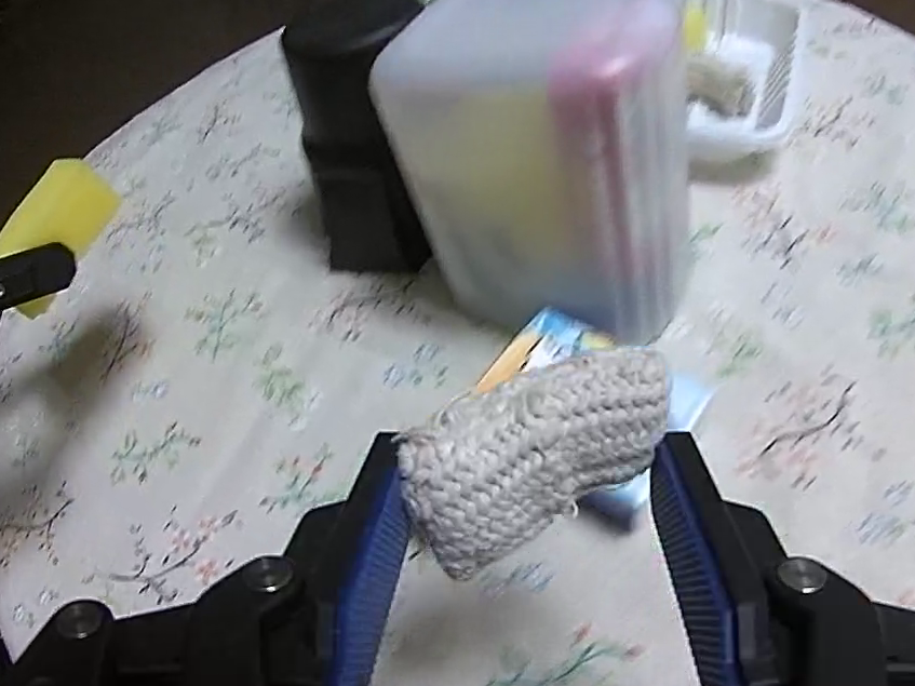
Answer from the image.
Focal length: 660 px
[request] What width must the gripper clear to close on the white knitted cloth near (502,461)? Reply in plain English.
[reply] Close to 1.0 in.
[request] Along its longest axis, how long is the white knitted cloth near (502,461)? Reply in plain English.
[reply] 2.0 in, roughly.
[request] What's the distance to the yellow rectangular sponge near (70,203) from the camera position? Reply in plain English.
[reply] Its depth is about 8.5 in.
